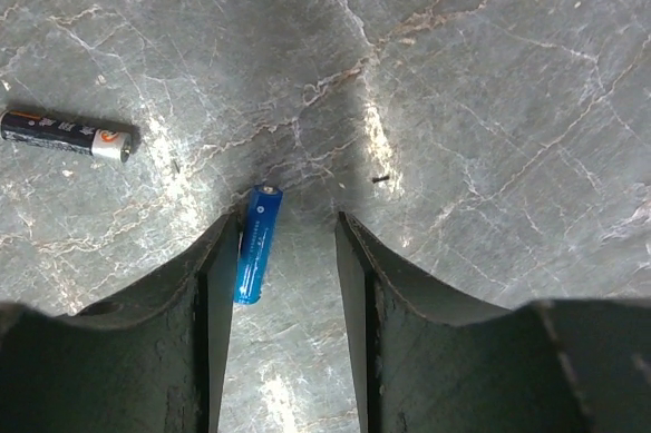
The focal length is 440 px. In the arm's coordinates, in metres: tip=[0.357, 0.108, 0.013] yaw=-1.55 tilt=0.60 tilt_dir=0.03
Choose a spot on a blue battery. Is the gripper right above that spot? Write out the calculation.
Blue battery: pixel (265, 197)
Going straight down, the gripper lands at: (285, 219)
Offset right in the picture ≈ -0.006 m
Offset up in the picture ≈ 0.011 m
Picture right, in the arm's axes = (cos(yaw), sin(yaw)) = (cos(-1.55), sin(-1.55)) = (0.021, -1.000)
Picture up, in the arm's axes = (-sin(yaw), cos(yaw)) = (1.000, 0.021)
Move = offset right × picture right + offset up × picture up = -0.006 × (0.021, -1.000) + 0.011 × (1.000, 0.021) = (0.011, 0.006) m
Target = tip + move = (0.357, 0.108) + (0.011, 0.006) = (0.368, 0.114) m
Length of the move = √(0.011² + 0.006²) = 0.013 m
Lined up (within 0.02 m)? 0.013 < 0.02, so yes
